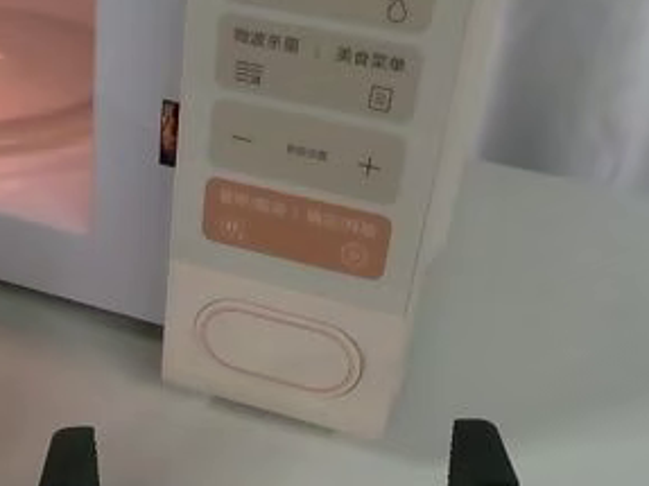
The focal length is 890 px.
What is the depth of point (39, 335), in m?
0.350
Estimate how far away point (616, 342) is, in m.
0.383
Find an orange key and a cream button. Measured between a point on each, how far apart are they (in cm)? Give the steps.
Orange key: at (299, 229), depth ≈ 27.2 cm
Cream button: at (279, 344), depth ≈ 29.2 cm
Difference across the image ≈ 4.0 cm
Depth difference = 29.2 - 27.2 = 2.0 cm
Distance = √(difference across the image² + depth difference²) = √(4.0² + 2.0²) = 4.5 cm
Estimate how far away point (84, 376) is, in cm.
33.4
